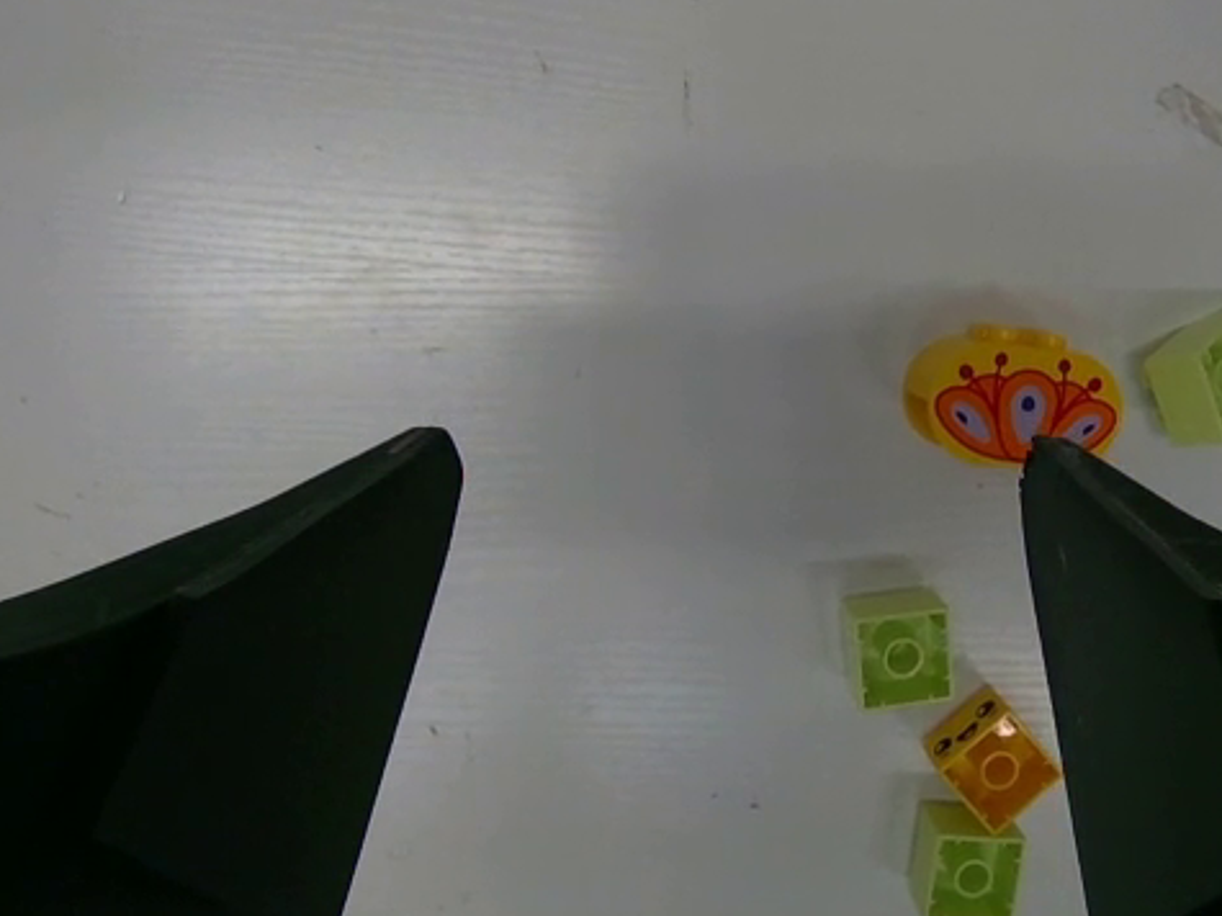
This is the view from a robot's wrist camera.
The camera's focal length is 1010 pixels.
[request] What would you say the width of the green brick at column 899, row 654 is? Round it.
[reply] 3 centimeters
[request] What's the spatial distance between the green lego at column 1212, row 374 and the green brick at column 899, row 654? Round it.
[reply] 13 centimeters
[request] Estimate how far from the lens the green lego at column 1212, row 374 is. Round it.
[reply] 32 centimeters
